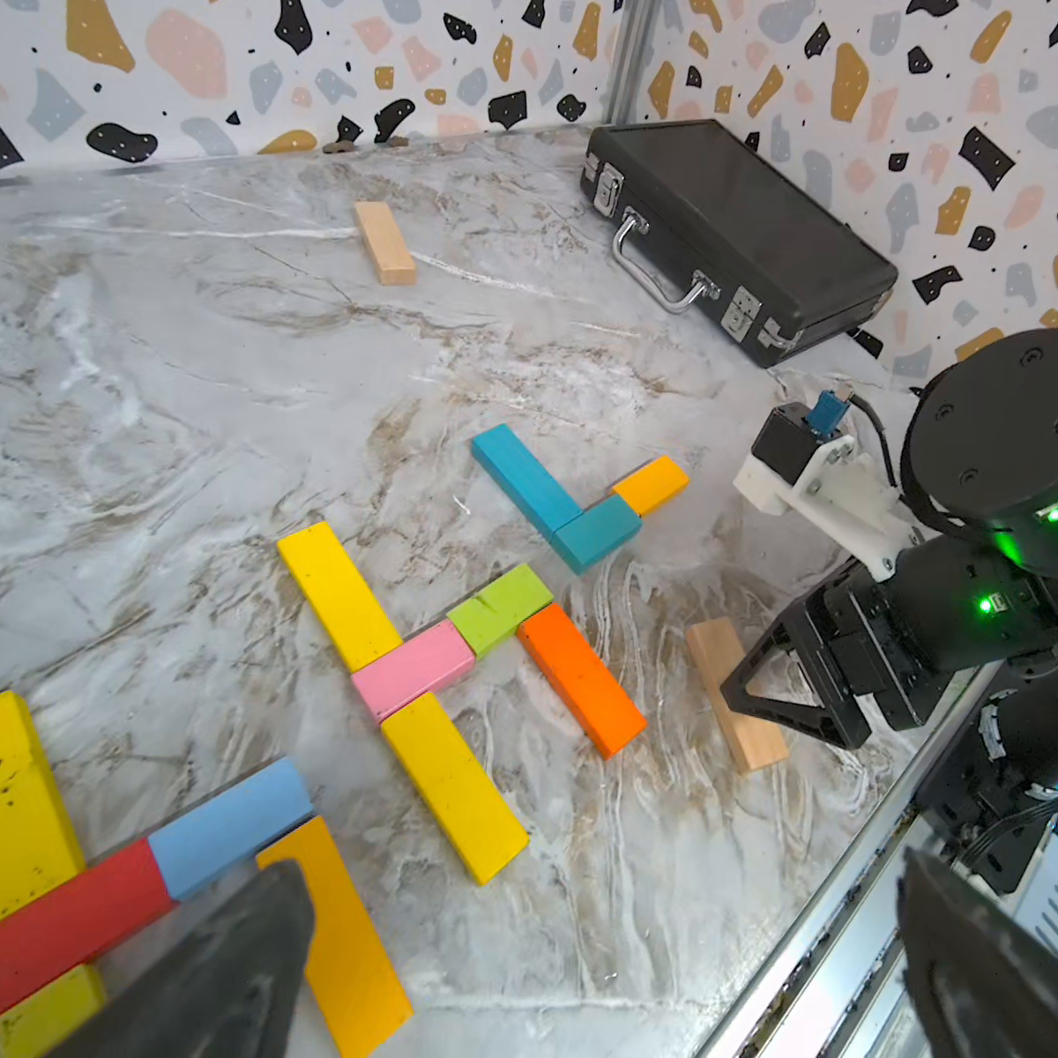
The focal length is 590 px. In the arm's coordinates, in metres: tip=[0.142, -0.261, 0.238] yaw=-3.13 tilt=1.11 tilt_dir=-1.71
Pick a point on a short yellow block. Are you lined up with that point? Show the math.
Short yellow block: pixel (44, 1013)
Where the gripper would land if lowered straight down: (459, 965)
Gap right in the picture ≈ -0.151 m
Gap up in the picture ≈ -0.016 m
Picture right, in the arm's axes = (cos(yaw), sin(yaw)) = (cos(-3.13), sin(-3.13)) = (-1.000, -0.012)
Picture up, in the arm's axes = (-sin(yaw), cos(yaw)) = (0.012, -1.000)
Move = gap right × picture right + gap up × picture up = -0.151 × (-1.000, -0.012) + (-0.016) × (0.012, -1.000) = (0.151, 0.018) m
Target = tip + move = (0.142, -0.261) + (0.151, 0.018) = (0.293, -0.243) m
Length of the move = √(0.151² + 0.018²) = 0.152 m
Lined up (within 0.02 m)? 0.152 ≥ 0.02, so no
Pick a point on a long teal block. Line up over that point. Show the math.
Long teal block: pixel (520, 477)
Where the gripper would land if lowered straight down: (459, 965)
Gap right in the picture ≈ 0.004 m
Gap up in the picture ≈ 0.263 m
Picture right, in the arm's axes = (cos(yaw), sin(yaw)) = (cos(-3.13), sin(-3.13)) = (-1.000, -0.012)
Picture up, in the arm's axes = (-sin(yaw), cos(yaw)) = (0.012, -1.000)
Move = gap right × picture right + gap up × picture up = 0.004 × (-1.000, -0.012) + 0.263 × (0.012, -1.000) = (-0.001, -0.263) m
Target = tip + move = (0.142, -0.261) + (-0.001, -0.263) = (0.141, -0.524) m
Length of the move = √((-0.001)² + (-0.263)²) = 0.263 m
Already lined up (within 0.02 m)? 0.263 ≥ 0.02, so no
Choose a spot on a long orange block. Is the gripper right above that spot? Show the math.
Long orange block: pixel (580, 679)
Where the gripper would land if lowered straight down: (459, 965)
Gap right in the picture ≈ 0.051 m
Gap up in the picture ≈ 0.130 m
Picture right, in the arm's axes = (cos(yaw), sin(yaw)) = (cos(-3.13), sin(-3.13)) = (-1.000, -0.012)
Picture up, in the arm's axes = (-sin(yaw), cos(yaw)) = (0.012, -1.000)
Move = gap right × picture right + gap up × picture up = 0.051 × (-1.000, -0.012) + 0.130 × (0.012, -1.000) = (-0.049, -0.131) m
Target = tip + move = (0.142, -0.261) + (-0.049, -0.131) = (0.093, -0.392) m
Length of the move = √((-0.049)² + (-0.131)²) = 0.140 m
Lined up (within 0.02 m)? 0.140 ≥ 0.02, so no
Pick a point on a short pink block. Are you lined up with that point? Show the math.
Short pink block: pixel (412, 669)
Where the gripper would land if lowered straight down: (459, 965)
Gap right in the picture ≈ -0.044 m
Gap up in the picture ≈ 0.124 m
Picture right, in the arm's axes = (cos(yaw), sin(yaw)) = (cos(-3.13), sin(-3.13)) = (-1.000, -0.012)
Picture up, in the arm's axes = (-sin(yaw), cos(yaw)) = (0.012, -1.000)
Move = gap right × picture right + gap up × picture up = -0.044 × (-1.000, -0.012) + 0.124 × (0.012, -1.000) = (0.045, -0.123) m
Target = tip + move = (0.142, -0.261) + (0.045, -0.123) = (0.187, -0.384) m
Length of the move = √(0.045² + (-0.123)²) = 0.131 m
Lined up (within 0.02 m)? 0.131 ≥ 0.02, so no
